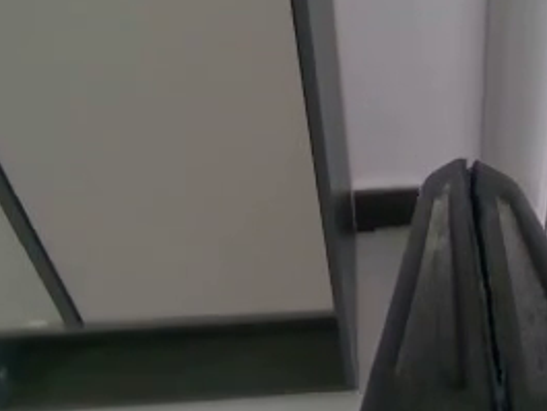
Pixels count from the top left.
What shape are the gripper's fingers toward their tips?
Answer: They taper to narrow, rounded tips.
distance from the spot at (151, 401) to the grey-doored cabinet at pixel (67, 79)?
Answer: 354 mm.
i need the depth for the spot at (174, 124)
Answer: 479 mm.
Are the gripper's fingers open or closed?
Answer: Closed, or very nearly so
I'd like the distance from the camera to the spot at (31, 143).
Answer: 500 mm.
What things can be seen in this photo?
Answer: A cabinet-like unit with pale panels and grey edging, a pale wall with a dark strip along its base, and dark gripper fingers are in view.
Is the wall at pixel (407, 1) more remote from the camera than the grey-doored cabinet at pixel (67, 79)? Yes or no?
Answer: Yes.
